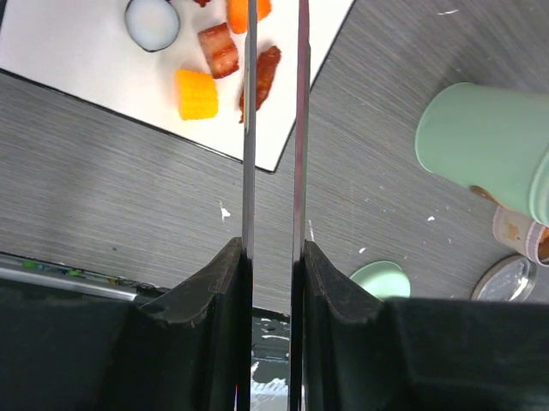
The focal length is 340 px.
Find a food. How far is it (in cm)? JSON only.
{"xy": [218, 46], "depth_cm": 24.1}
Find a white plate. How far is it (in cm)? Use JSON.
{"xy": [71, 46], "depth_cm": 21.8}
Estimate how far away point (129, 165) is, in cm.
28.2
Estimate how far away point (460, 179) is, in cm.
34.0
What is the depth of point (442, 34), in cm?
33.2
